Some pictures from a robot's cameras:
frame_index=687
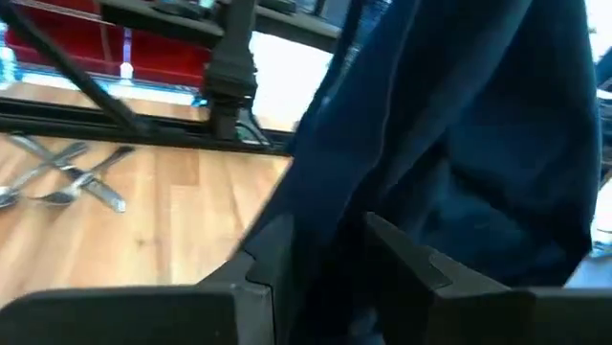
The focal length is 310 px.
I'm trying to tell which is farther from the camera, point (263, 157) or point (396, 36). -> point (263, 157)
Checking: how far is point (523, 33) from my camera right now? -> 123 mm
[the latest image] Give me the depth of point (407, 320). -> 68 mm
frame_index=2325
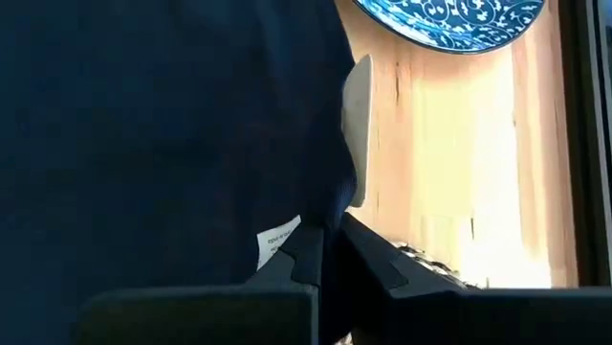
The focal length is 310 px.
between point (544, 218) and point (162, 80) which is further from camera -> point (544, 218)
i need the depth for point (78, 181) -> 160 mm
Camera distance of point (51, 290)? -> 152 mm
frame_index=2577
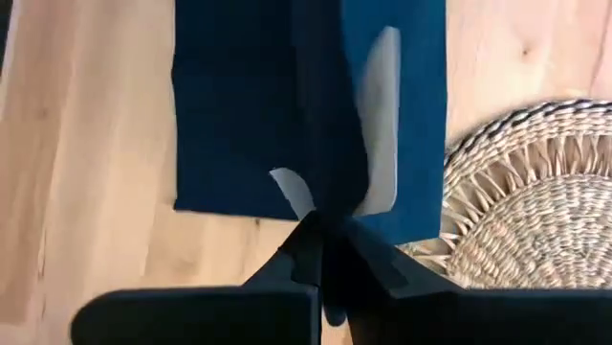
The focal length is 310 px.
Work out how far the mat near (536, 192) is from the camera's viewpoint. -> 267 mm
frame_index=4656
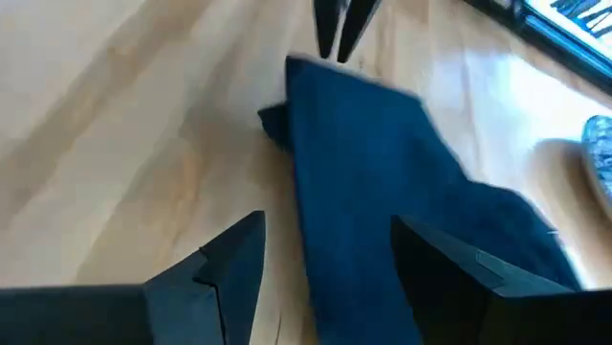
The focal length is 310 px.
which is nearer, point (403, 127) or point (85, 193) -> point (85, 193)
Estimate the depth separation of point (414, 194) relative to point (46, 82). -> 57 mm
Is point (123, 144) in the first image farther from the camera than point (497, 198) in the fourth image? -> yes
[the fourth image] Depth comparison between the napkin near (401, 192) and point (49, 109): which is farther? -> the napkin near (401, 192)
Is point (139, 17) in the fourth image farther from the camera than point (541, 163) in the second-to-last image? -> no
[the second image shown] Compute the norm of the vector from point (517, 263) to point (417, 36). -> 186 mm
